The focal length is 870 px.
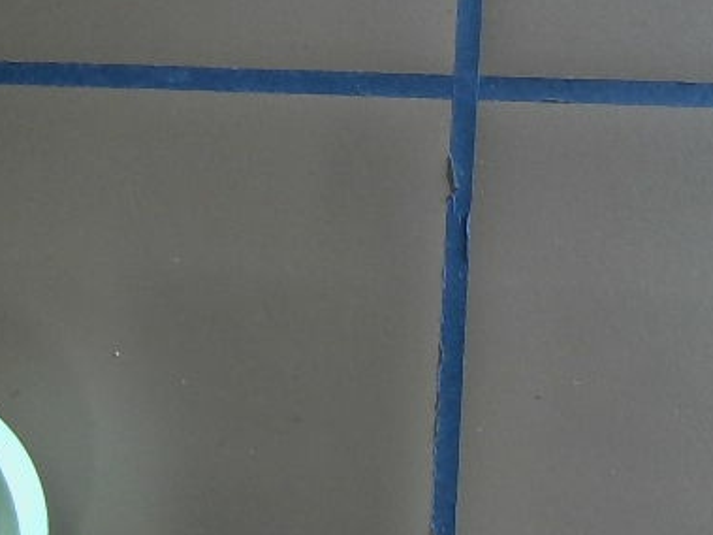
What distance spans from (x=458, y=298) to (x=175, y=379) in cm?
12.1

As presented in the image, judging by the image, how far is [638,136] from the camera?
342 mm

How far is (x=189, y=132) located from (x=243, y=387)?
10.8 centimetres

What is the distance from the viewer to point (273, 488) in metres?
0.363

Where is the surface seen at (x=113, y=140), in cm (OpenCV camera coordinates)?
(-10.1, -5.3, 37.6)

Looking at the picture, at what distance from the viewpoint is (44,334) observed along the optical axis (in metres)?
0.380

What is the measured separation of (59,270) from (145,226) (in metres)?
0.041

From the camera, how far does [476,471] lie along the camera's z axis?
0.350 m

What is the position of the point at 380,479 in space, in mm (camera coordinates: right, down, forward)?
(10, 86, 356)

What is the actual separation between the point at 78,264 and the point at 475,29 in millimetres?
192

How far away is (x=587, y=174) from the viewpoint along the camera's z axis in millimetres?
345

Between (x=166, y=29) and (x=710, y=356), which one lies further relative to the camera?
(x=166, y=29)

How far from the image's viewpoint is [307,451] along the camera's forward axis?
0.361 metres

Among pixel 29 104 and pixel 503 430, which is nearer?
pixel 503 430

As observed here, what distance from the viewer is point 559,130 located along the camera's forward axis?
34.7cm

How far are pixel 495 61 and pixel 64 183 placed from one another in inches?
7.38

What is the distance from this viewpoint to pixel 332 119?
36.2cm

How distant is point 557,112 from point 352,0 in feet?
0.318

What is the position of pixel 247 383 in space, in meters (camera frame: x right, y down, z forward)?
(-0.044, 0.048, 0.365)

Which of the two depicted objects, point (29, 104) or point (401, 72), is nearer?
point (401, 72)

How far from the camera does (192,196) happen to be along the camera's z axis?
370 millimetres
